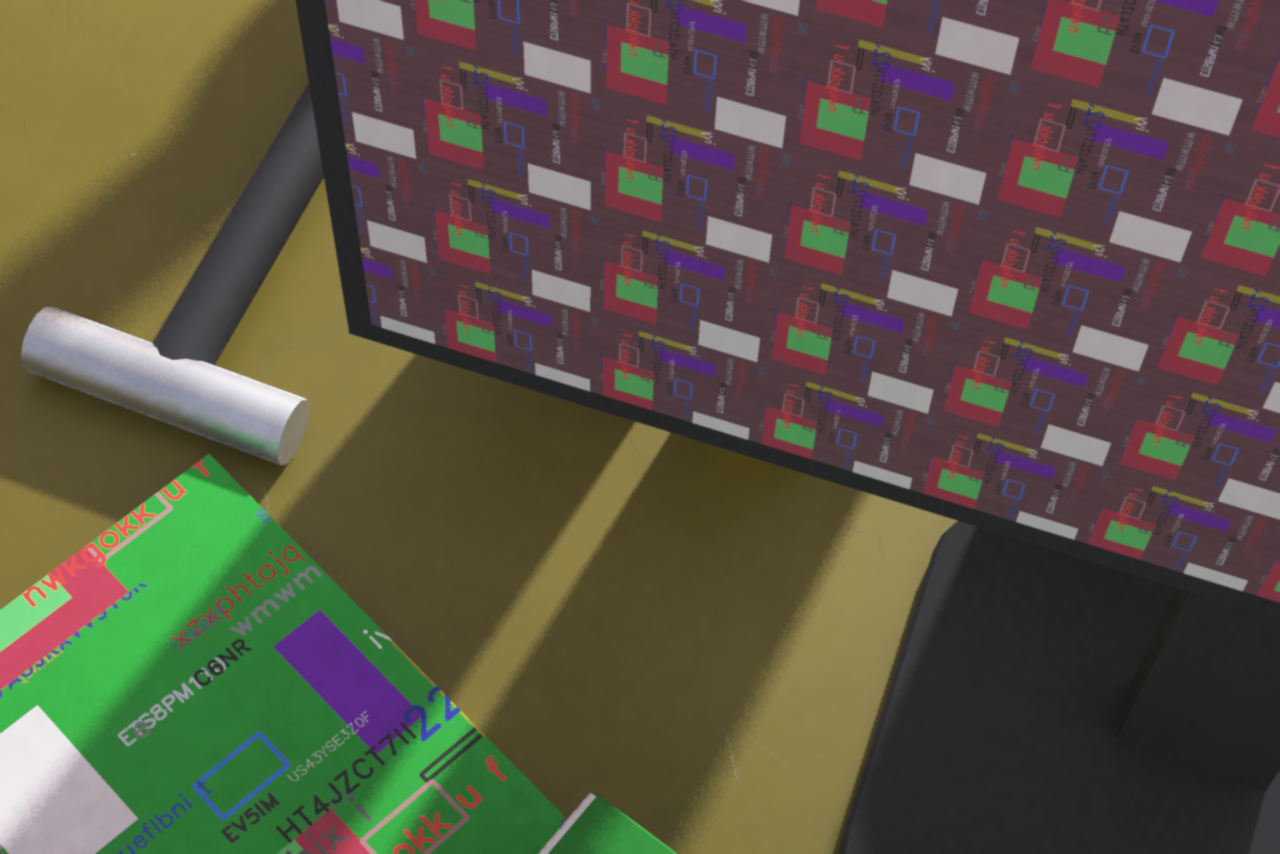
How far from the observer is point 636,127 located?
625mm

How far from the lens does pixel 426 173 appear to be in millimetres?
677

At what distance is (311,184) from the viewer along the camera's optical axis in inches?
37.98

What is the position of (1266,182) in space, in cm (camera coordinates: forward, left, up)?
(56.0, -14.7, 5.8)

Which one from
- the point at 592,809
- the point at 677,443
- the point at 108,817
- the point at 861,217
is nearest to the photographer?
the point at 861,217

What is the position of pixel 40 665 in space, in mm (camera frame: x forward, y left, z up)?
(861, 217, -86)

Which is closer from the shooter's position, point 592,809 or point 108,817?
point 592,809

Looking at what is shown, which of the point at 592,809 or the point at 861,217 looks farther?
the point at 592,809

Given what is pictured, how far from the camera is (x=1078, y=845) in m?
0.836

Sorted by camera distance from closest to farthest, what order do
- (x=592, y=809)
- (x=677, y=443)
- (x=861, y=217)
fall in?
1. (x=861, y=217)
2. (x=592, y=809)
3. (x=677, y=443)

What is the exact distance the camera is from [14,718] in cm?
85.1

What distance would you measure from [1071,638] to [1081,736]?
1.53 inches

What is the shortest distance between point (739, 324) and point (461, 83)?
112mm

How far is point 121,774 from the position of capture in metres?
0.841

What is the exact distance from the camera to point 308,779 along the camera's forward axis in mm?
841

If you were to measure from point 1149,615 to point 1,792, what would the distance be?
16.51 inches

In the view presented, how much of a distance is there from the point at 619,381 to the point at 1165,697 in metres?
0.227

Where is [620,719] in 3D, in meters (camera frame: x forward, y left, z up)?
(0.868, 0.007, -0.107)

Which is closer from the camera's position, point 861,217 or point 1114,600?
point 861,217

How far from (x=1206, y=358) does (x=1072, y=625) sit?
0.883 ft

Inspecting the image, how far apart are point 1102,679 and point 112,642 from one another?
36.1cm

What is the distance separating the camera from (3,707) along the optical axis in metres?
0.853

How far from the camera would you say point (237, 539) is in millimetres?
888
